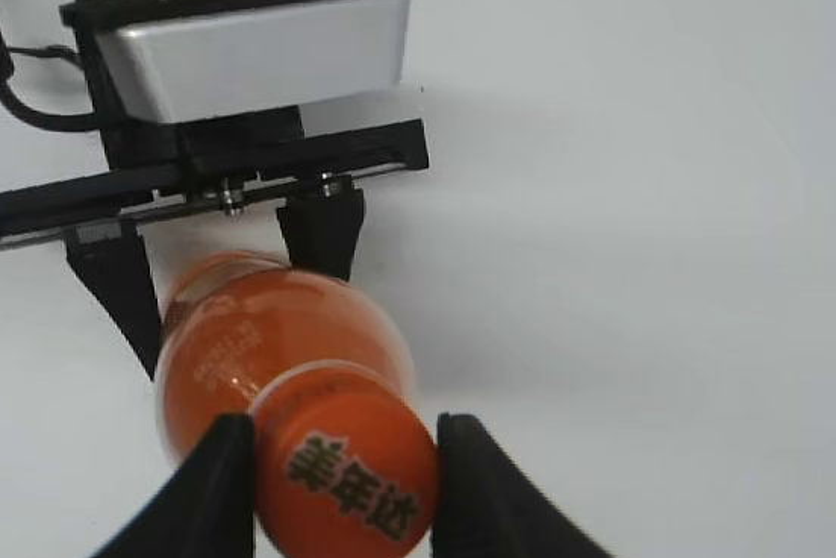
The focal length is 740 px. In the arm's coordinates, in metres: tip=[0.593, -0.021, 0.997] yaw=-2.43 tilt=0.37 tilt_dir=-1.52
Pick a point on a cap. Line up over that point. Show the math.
Cap: at (344, 484)
Where the gripper would land: (348, 475)
Offset right in the picture: about -0.004 m
Offset up in the picture: about 0.003 m
Picture right, in the arm's axes = (cos(yaw), sin(yaw)) = (cos(-2.43), sin(-2.43)) = (-0.757, -0.653)
Picture up, in the arm's axes = (-sin(yaw), cos(yaw)) = (0.653, -0.757)
Move = offset right * picture right + offset up * picture up = -0.004 * (-0.757, -0.653) + 0.003 * (0.653, -0.757) = (0.005, 0.000) m
Goal = tip + move = (0.593, -0.021) + (0.005, 0.000) = (0.598, -0.021) m
Distance to move = sqrt(0.005^2 + 0.000^2) = 0.005 m
Lined up already (within 0.02 m)? 0.005 < 0.02, so yes
